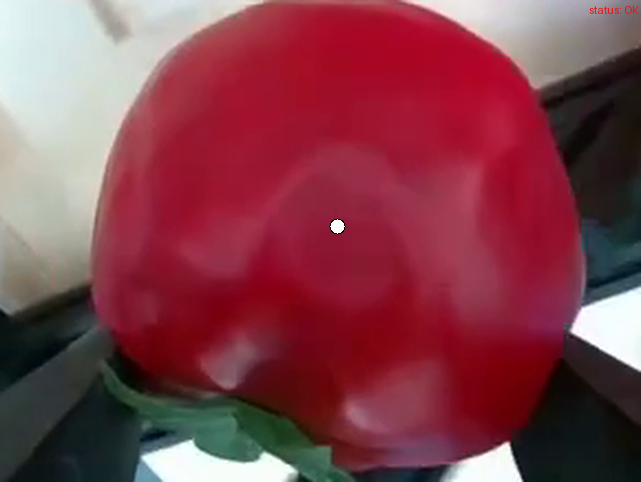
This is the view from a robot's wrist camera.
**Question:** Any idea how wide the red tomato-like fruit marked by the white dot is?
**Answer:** 6 centimeters.

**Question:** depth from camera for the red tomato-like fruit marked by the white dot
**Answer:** 8 centimeters.

